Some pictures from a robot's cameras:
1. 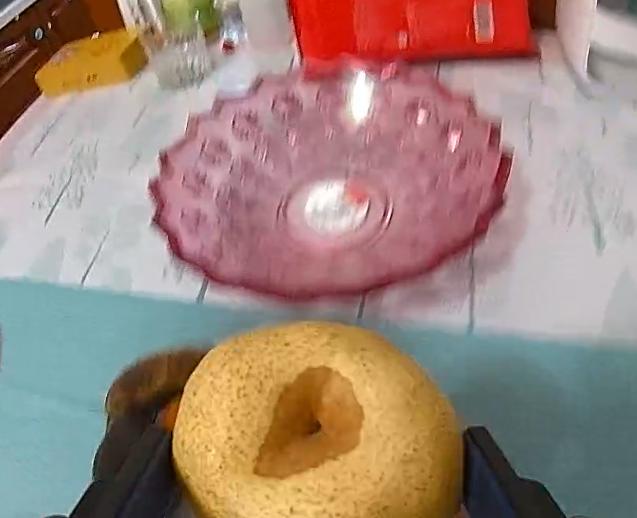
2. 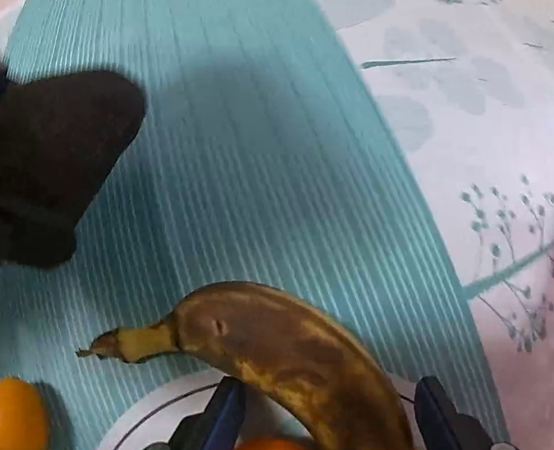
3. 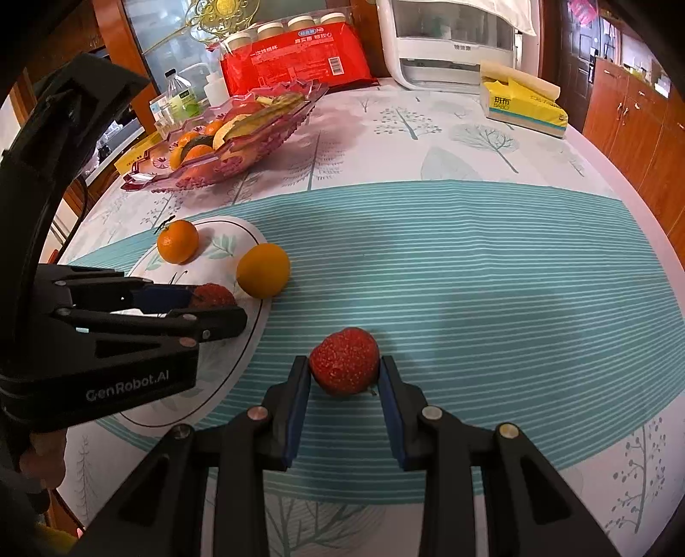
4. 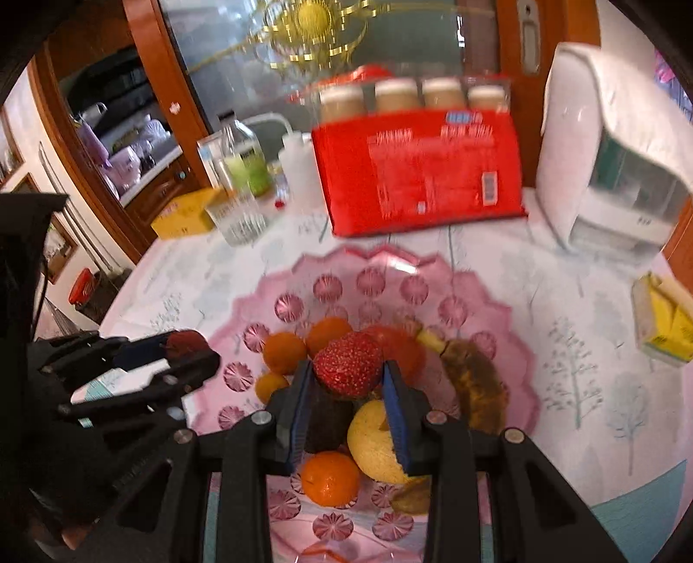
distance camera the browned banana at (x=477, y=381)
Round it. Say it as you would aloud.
Sixteen centimetres

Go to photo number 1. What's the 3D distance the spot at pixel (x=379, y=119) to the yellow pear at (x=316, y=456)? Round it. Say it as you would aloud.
Thirty-nine centimetres

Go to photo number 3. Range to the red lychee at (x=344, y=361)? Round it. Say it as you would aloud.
Eleven centimetres

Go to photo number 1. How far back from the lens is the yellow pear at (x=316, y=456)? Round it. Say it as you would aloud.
Nine centimetres

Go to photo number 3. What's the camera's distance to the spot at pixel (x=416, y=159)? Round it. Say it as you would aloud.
Twenty-three centimetres

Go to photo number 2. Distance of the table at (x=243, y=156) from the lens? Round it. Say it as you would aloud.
Fifteen centimetres

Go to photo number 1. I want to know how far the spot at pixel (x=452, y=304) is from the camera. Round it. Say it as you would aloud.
Thirty-four centimetres

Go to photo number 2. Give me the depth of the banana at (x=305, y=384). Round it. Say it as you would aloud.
Ten centimetres

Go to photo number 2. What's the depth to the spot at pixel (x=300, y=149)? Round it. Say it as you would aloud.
Fifteen centimetres

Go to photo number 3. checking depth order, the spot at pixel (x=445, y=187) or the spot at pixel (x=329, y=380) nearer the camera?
The spot at pixel (x=329, y=380)

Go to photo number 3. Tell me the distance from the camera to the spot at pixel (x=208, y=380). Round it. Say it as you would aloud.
Fourteen centimetres

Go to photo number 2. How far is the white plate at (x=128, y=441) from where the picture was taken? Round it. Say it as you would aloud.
Eleven centimetres

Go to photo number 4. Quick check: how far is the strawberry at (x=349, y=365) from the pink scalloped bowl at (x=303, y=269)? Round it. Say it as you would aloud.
Seventeen centimetres

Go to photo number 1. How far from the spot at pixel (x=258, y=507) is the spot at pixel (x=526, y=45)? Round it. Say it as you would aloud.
Fifty-nine centimetres

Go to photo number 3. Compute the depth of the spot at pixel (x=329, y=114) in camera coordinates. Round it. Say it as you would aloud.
Thirty-four centimetres

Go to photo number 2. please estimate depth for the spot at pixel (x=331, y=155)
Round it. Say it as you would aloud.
Fifteen centimetres

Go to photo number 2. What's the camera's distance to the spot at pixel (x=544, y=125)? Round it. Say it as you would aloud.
Seventeen centimetres

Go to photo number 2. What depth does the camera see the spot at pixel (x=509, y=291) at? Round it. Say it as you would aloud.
Thirteen centimetres

